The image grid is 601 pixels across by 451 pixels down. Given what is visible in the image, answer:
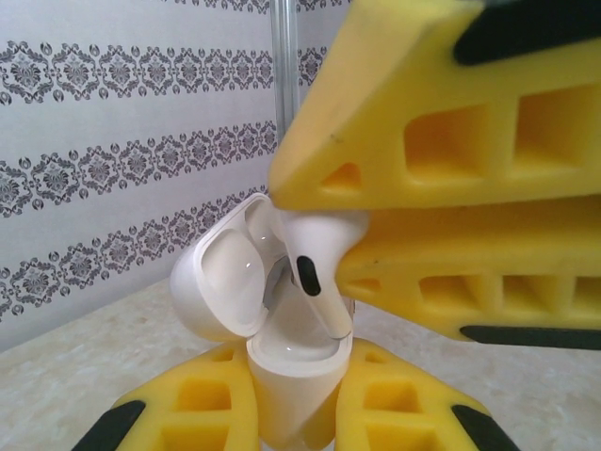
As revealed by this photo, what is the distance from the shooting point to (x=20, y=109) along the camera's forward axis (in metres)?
0.452

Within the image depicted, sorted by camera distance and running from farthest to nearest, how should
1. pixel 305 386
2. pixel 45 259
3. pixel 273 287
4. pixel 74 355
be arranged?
pixel 45 259, pixel 74 355, pixel 273 287, pixel 305 386

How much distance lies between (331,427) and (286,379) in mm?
18

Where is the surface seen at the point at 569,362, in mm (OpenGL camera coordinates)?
(309, -157, -424)

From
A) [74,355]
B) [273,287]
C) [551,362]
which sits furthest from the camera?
[74,355]

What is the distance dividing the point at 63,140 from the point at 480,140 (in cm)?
57.7

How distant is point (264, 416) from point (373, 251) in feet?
0.131

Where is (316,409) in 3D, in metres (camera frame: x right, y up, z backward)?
(0.003, -0.035, -0.070)

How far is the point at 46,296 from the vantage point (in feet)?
1.680

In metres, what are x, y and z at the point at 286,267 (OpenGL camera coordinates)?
(-0.004, -0.012, -0.101)

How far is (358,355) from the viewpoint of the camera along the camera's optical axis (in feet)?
0.258

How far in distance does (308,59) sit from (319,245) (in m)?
0.752

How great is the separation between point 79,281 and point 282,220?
1.931 ft

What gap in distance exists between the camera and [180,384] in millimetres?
67

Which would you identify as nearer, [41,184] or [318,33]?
[41,184]

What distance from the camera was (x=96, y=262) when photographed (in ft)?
1.833

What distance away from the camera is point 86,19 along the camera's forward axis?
1.601 ft

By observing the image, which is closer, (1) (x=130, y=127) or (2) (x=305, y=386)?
(2) (x=305, y=386)

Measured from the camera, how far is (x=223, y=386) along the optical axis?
0.068 m

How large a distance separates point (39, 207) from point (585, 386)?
68.7cm

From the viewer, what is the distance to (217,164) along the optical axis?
27.63 inches

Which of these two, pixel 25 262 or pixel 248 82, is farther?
pixel 248 82

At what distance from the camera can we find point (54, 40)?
0.466 meters
